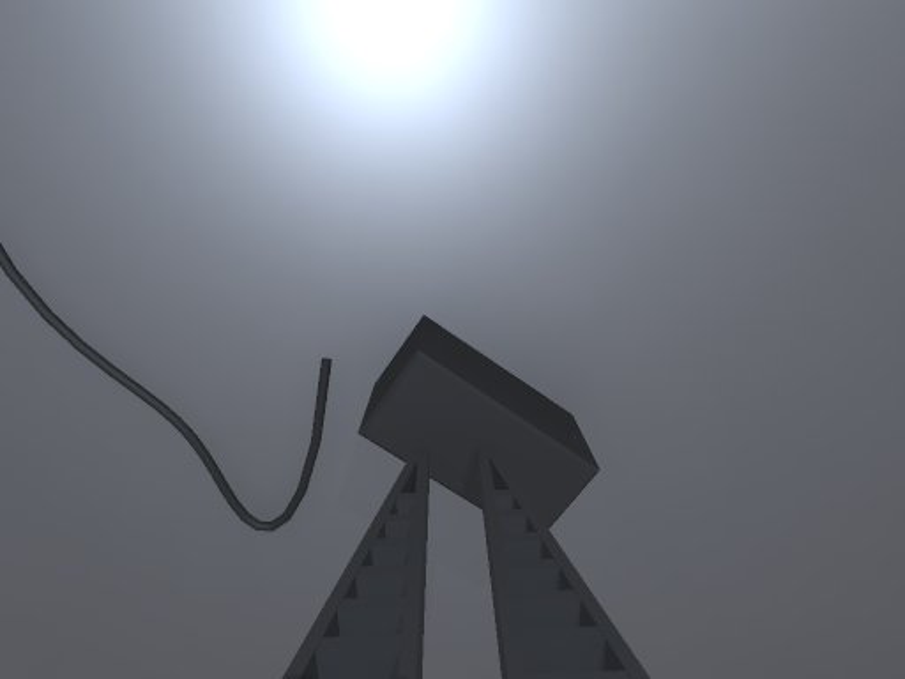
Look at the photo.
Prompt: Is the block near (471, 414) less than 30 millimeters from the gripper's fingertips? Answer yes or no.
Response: yes

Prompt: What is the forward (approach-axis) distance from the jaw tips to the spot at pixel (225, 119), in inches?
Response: 1.8 inches

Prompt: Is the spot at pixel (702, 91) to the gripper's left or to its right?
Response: right

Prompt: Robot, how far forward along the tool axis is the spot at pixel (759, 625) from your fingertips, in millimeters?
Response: 45 millimeters

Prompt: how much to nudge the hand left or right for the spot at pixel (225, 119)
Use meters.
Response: left: 0.074 meters

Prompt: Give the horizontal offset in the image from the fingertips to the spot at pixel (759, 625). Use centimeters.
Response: right: 13.2 centimeters

